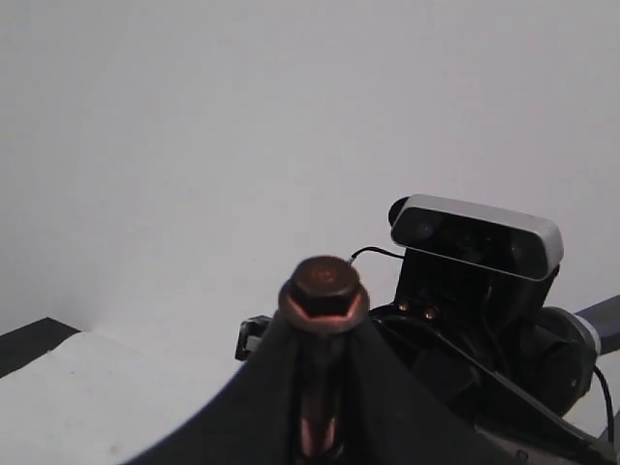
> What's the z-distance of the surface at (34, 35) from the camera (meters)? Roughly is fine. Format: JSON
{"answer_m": 0.68}
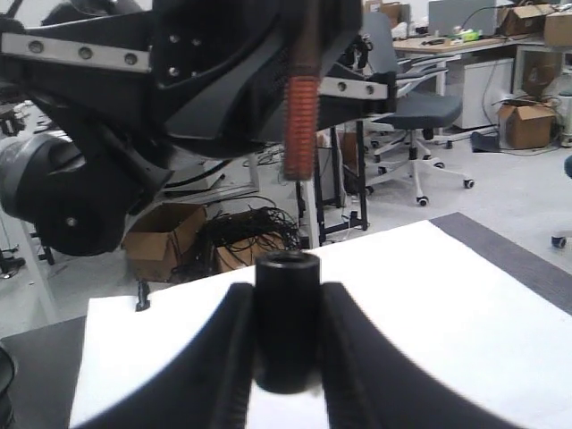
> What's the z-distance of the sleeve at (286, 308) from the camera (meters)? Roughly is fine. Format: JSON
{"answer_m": 0.11}
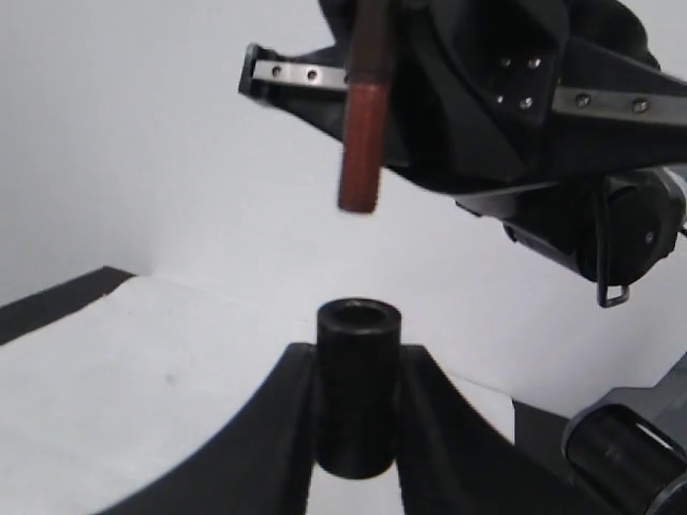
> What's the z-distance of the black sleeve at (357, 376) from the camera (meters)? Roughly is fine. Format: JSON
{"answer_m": 0.10}
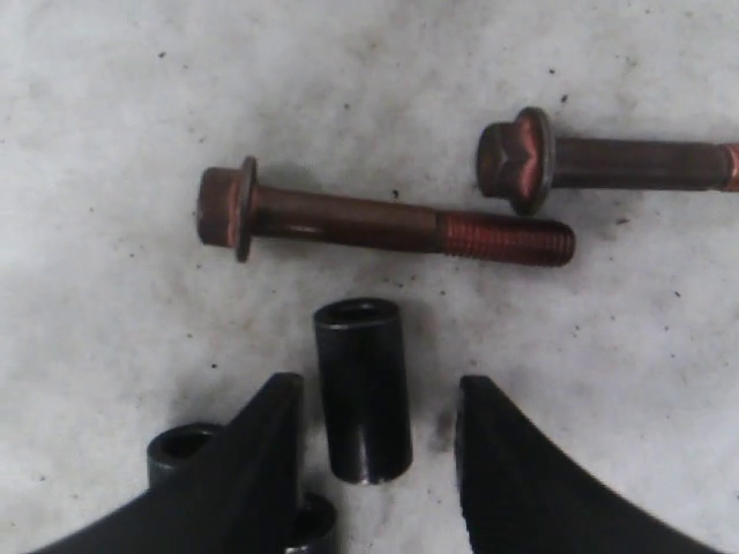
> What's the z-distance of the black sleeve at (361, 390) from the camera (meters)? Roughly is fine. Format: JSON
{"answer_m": 0.11}
